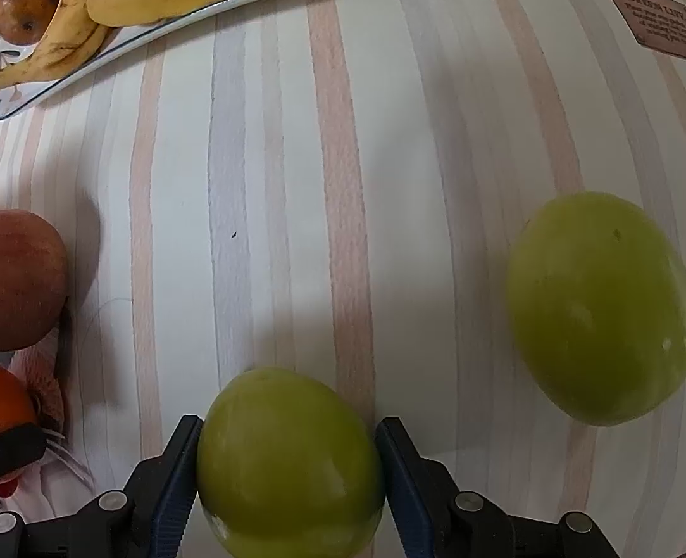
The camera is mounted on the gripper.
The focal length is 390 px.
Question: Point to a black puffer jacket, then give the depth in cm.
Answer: This photo doesn't show any black puffer jacket.

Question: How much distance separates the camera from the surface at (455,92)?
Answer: 12.8 cm

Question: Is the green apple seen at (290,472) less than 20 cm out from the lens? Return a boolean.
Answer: True

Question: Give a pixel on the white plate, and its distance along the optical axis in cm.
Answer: (39,94), 13.8 cm

